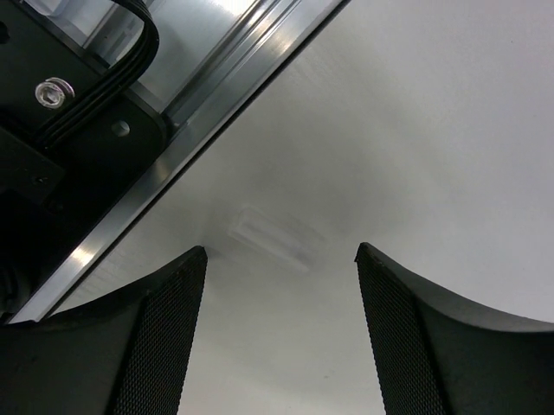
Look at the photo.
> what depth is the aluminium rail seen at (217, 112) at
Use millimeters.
Around 124 millimeters.
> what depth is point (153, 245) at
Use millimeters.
Around 148 millimeters.
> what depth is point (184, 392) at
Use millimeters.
Around 195 millimeters.
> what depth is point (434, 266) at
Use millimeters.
Around 174 millimeters.
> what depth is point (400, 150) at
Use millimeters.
Around 141 millimeters.
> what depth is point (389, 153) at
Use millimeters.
Around 141 millimeters.
